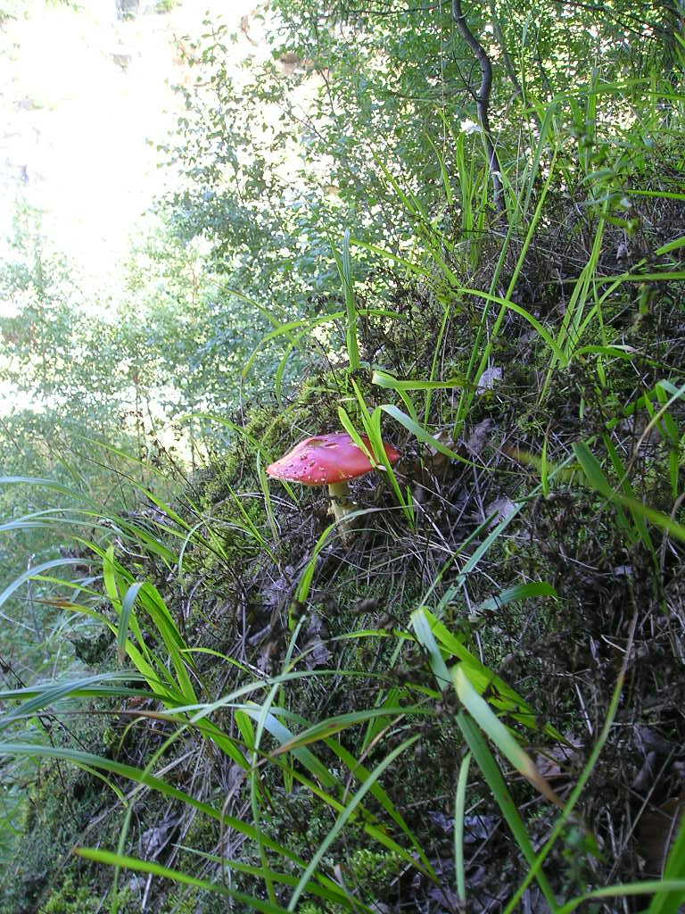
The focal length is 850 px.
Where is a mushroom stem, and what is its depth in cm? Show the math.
Position in the image: (341, 504)
Edge pixels: (338, 483), (345, 538)
Size in pixels = √((345 − 338)² + (538 − 483)²) = 55 px
True size ≈ 5.3 cm
Depth = focal length × true size / size in pixels = 850 × 5.3 / 55 = 81.9 cm
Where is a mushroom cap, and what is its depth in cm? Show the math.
Position in the image: (326, 461)
Edge pixels: (267, 469), (398, 451)
Size in pixels = √((398 − 267)² + (469 − 451)²) = 132 px
True size ≈ 11.8 cm
Depth = focal length × true size / size in pixels = 850 × 11.8 / 132 = 76.0 cm
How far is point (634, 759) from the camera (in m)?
0.517
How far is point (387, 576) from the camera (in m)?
0.748
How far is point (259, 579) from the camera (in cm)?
83.4
